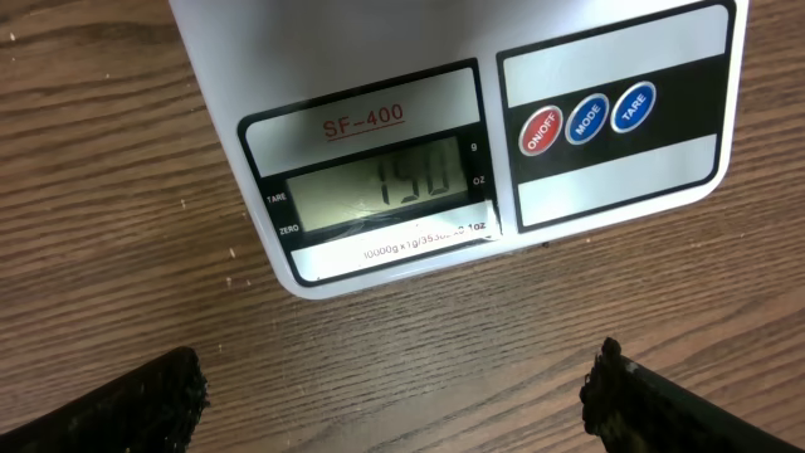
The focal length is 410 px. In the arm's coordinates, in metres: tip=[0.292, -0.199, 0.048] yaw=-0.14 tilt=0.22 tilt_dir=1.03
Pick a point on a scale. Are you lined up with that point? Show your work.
Scale: pixel (450, 131)
Where the gripper would land: (388, 279)
Gap right in the picture ≈ 0.017 m
Gap up in the picture ≈ 0.054 m
Picture right, in the arm's axes = (cos(yaw), sin(yaw)) = (cos(-0.14), sin(-0.14)) = (0.990, -0.140)
Picture up, in the arm's axes = (-sin(yaw), cos(yaw)) = (0.140, 0.990)
Move = gap right × picture right + gap up × picture up = 0.017 × (0.990, -0.140) + 0.054 × (0.140, 0.990) = (0.024, 0.051) m
Target = tip + move = (0.292, -0.199) + (0.024, 0.051) = (0.316, -0.148) m
Distance to move = √(0.024² + 0.051²) = 0.056 m
Lined up (within 0.02 m)? 0.056 ≥ 0.02, so no
